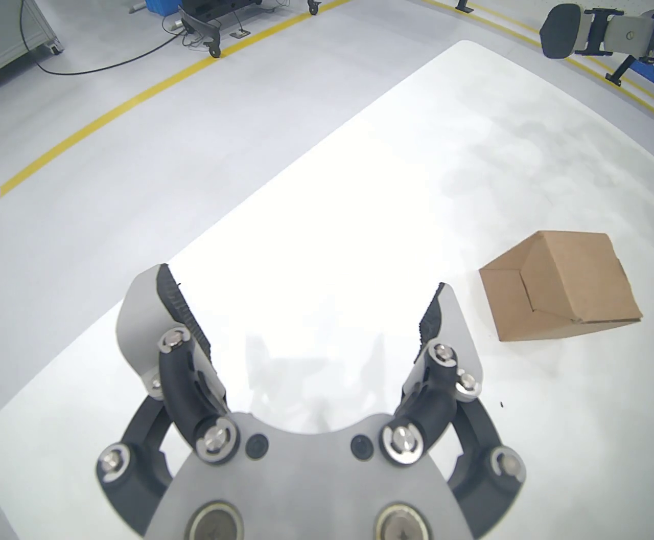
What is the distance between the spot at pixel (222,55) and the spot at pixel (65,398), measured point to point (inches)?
83.5 in

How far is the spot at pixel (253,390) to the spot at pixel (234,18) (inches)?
107.2 in

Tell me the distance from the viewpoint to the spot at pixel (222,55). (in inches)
61.5 in

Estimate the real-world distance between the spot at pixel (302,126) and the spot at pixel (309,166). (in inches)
45.3 in

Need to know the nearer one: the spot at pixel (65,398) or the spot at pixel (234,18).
the spot at pixel (65,398)

